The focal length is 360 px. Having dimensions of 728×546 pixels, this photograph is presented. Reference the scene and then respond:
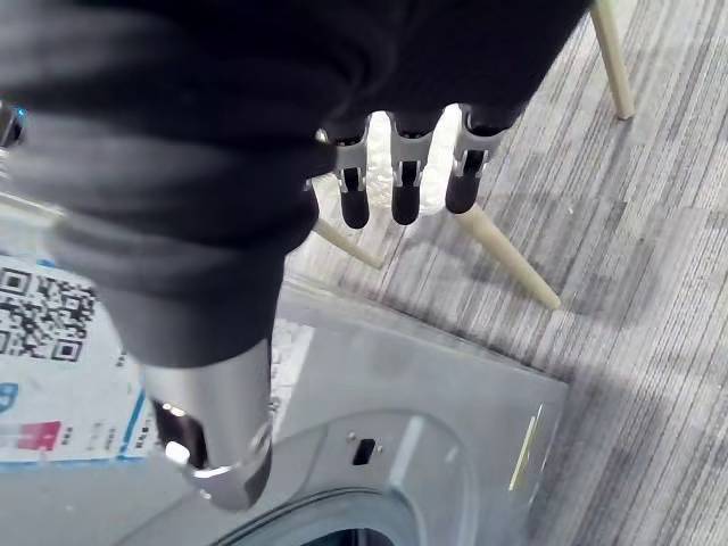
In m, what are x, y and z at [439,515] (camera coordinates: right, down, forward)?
(0.078, 0.189, 0.302)

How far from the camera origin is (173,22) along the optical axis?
1.47 inches

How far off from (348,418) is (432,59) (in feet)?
0.590

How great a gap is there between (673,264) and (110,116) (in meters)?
0.632

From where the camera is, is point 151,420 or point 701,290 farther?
point 701,290

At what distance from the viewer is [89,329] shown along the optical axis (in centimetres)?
12.7

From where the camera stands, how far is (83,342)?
12.7cm

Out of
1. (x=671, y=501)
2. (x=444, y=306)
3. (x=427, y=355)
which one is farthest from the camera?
(x=444, y=306)

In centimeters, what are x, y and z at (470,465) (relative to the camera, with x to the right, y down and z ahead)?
(11.1, 15.8, 32.4)

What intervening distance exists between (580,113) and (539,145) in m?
0.074

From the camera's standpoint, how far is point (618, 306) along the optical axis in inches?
19.85

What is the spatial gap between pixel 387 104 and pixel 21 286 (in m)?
0.123

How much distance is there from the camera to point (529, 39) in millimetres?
71

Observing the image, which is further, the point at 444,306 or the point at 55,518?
the point at 444,306

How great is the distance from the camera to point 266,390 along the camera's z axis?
6.8 cm

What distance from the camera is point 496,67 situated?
76 mm

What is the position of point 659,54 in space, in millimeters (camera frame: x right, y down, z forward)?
(488, -369, 552)

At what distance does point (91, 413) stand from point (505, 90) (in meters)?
0.167

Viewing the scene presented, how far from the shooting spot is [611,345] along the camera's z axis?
49.8 centimetres

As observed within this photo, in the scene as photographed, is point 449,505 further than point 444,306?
No

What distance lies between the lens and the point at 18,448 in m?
0.120

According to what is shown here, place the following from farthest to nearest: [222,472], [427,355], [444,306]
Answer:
[444,306], [427,355], [222,472]

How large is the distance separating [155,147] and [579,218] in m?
0.657
